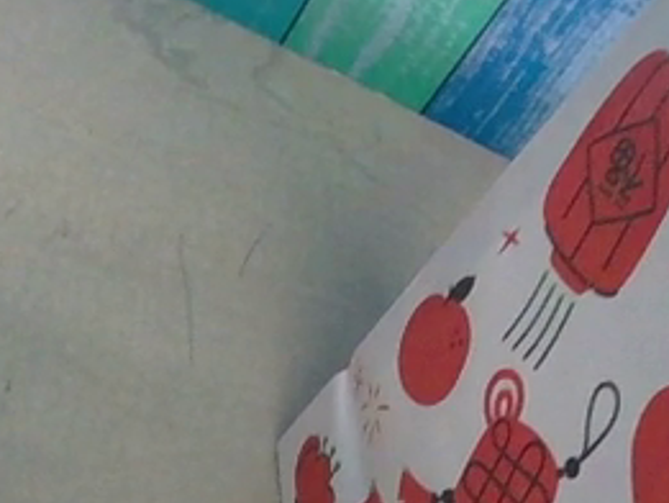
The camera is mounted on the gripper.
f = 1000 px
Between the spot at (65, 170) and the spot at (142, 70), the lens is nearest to the spot at (65, 170).
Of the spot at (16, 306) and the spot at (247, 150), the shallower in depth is the spot at (16, 306).
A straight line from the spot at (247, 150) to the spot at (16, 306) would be 16.1 cm long.
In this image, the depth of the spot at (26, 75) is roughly 44.9 cm.
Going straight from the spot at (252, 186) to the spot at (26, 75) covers 10.7 cm.
